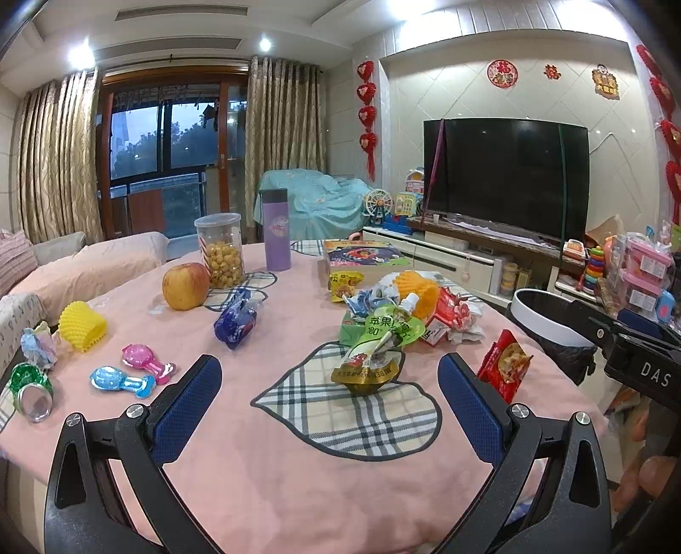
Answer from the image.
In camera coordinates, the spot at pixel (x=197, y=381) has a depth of 0.08m.
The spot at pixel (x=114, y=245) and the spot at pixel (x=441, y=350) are 2.11m apart.
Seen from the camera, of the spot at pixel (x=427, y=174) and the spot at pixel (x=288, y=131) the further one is the spot at pixel (x=288, y=131).
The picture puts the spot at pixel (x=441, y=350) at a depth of 0.33m.
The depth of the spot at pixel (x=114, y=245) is 1.47m.
